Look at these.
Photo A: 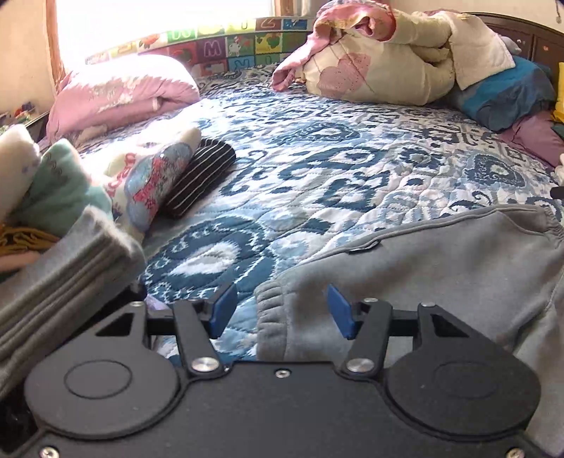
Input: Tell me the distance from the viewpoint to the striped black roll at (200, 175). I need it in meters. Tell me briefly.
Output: Somewhere near 0.380 m.
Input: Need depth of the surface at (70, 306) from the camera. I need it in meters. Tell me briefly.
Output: About 0.129 m from the camera.
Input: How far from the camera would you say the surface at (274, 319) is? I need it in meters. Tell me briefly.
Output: Close to 0.187 m.
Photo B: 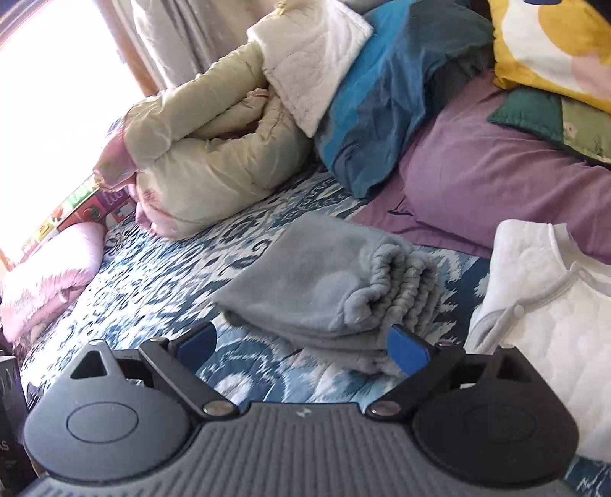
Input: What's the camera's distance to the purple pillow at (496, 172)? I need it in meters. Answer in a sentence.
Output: I'd say 0.246 m.
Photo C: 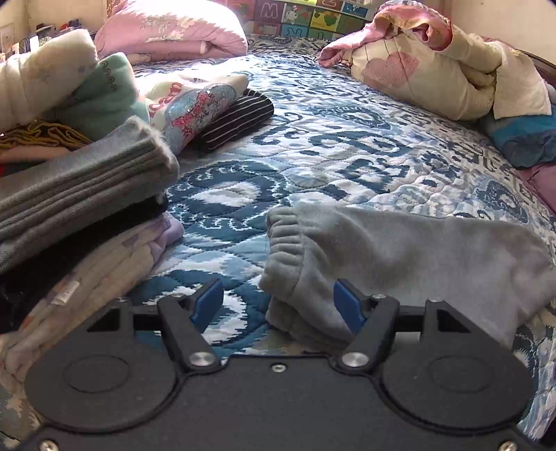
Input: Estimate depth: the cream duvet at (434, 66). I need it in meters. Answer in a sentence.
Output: I'd estimate 0.629 m.
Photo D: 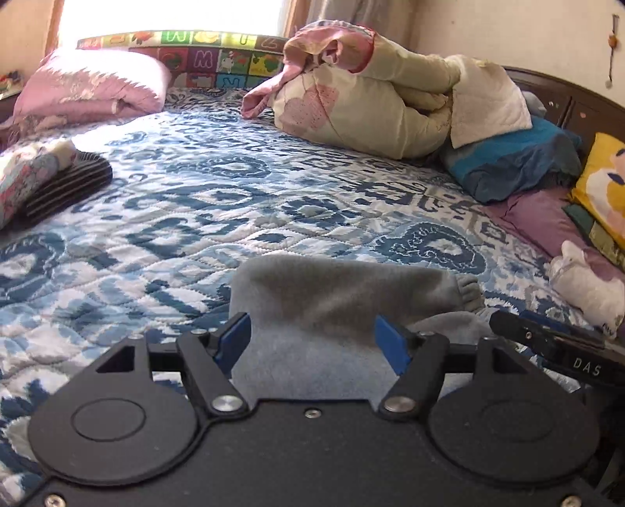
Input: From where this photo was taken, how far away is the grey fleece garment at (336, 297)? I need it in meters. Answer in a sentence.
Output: It's roughly 0.217 m from the lens.
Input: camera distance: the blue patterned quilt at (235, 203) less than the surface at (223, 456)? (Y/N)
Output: N
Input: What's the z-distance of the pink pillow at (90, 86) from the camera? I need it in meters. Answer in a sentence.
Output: The camera is 0.678 m from the pink pillow at (90, 86).
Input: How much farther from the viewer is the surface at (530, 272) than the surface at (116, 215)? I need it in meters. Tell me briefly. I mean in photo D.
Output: Looks like 0.118 m.
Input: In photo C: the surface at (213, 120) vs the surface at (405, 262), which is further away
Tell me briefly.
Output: The surface at (213, 120), I'd say.
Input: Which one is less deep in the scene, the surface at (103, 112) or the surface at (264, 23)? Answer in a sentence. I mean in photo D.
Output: The surface at (103, 112) is closer.
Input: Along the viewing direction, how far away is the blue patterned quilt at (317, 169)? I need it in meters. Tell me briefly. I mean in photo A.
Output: 0.420 m, roughly.
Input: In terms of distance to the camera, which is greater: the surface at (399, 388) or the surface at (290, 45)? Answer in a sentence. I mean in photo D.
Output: The surface at (290, 45) is further.
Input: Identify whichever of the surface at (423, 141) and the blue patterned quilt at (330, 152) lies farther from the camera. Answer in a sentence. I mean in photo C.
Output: The surface at (423, 141) is further.
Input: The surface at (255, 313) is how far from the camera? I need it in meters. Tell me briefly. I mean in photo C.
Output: About 0.201 m from the camera.
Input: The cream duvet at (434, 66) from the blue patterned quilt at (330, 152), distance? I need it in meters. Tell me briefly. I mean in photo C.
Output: Approximately 0.642 m.
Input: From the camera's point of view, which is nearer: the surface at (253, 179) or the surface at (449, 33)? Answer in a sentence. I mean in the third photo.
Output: It looks like the surface at (253, 179) is nearer.
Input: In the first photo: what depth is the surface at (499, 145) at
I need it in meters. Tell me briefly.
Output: 0.558 m.
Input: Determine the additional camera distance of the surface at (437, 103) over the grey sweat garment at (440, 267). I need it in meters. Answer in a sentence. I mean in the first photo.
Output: The gap is 0.632 m.
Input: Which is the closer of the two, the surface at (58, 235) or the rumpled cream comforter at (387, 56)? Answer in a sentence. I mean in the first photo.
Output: I'd say the surface at (58, 235).
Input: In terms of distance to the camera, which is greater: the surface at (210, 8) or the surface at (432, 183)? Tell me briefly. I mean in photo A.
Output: Probably the surface at (210, 8).
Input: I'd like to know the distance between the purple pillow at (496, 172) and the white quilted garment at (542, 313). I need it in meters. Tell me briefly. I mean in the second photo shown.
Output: roughly 0.181 m
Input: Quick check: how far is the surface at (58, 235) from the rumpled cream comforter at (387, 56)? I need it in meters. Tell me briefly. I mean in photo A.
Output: Straight line: 0.935 m.
